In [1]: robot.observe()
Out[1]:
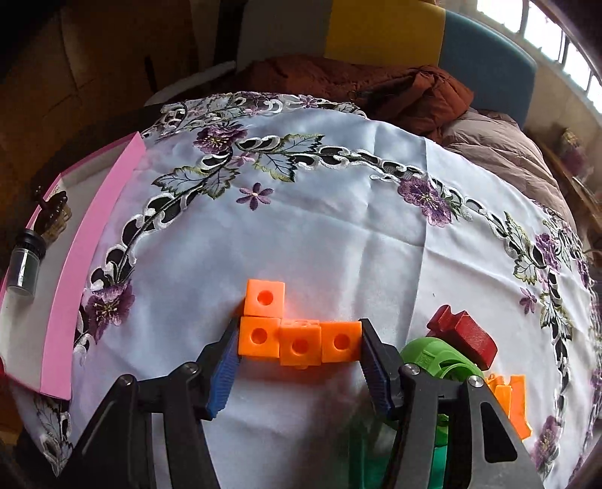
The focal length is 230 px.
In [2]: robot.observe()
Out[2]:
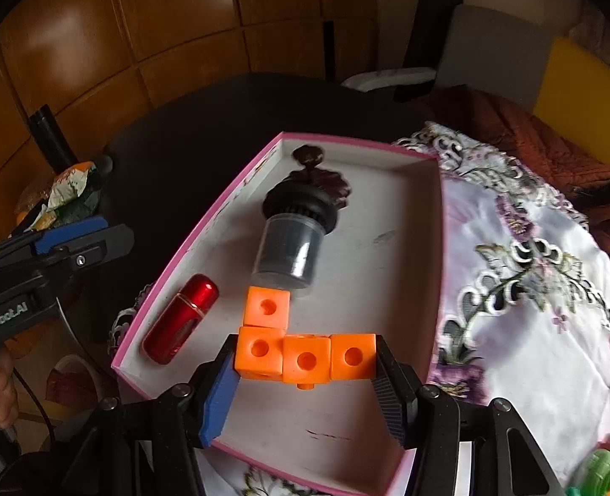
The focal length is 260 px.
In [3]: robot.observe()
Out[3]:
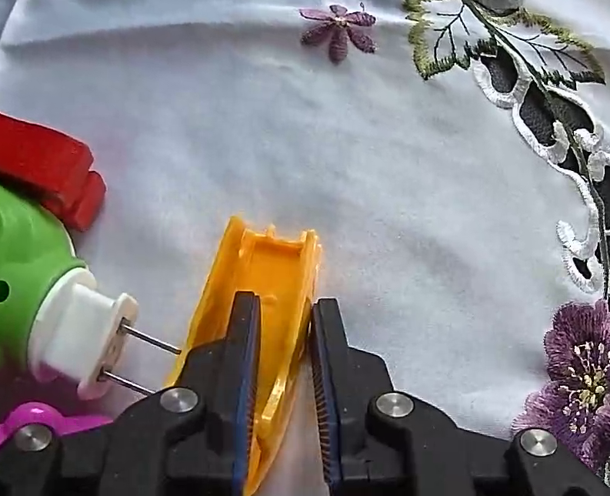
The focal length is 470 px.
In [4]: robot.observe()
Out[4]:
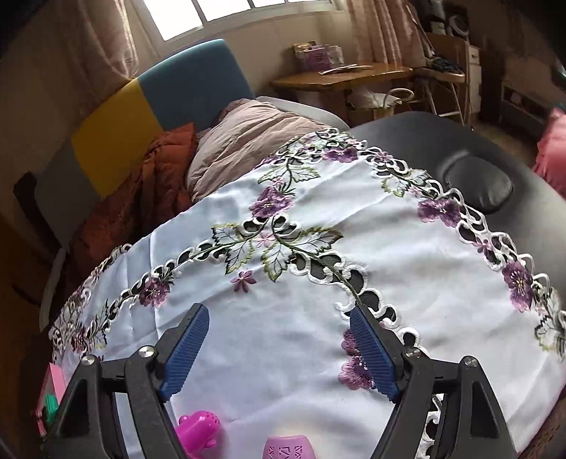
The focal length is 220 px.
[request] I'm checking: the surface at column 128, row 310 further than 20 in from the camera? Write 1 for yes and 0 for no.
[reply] 0
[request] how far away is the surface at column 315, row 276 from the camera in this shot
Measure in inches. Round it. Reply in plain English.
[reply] The surface at column 315, row 276 sits about 9 in away.
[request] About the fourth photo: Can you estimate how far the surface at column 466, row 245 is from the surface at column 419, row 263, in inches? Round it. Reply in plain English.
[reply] The distance is about 3 in.
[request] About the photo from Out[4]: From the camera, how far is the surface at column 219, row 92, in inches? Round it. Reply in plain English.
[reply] It's 28 in away.
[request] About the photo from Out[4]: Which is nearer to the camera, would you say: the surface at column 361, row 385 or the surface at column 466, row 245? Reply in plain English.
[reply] The surface at column 361, row 385 is closer to the camera.
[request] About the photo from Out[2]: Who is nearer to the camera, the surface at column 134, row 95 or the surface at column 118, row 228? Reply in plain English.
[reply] Should be the surface at column 118, row 228.
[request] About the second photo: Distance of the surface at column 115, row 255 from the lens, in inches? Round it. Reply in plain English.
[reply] Its depth is about 5 in.
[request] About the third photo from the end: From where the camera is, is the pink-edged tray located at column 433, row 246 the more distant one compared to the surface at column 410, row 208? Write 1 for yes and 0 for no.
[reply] 0
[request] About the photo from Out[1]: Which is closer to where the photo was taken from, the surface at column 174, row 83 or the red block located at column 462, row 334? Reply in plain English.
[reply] I'd say the red block located at column 462, row 334.
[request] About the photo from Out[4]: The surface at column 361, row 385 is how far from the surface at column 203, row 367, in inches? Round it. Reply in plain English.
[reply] The distance is about 6 in.
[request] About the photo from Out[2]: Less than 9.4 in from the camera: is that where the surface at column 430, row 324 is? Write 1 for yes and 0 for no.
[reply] 1
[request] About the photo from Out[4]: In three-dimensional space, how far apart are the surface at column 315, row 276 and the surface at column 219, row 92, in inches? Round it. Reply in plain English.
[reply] My estimate is 32 in.
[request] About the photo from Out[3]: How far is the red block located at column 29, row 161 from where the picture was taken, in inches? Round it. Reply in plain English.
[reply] Looks like 4 in.
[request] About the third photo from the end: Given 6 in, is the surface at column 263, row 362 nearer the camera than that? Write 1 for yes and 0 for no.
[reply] 1
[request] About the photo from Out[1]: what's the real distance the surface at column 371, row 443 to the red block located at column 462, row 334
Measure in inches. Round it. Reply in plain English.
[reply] Best guess: 3 in.
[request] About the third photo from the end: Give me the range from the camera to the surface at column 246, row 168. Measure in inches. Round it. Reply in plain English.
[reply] Roughly 10 in.
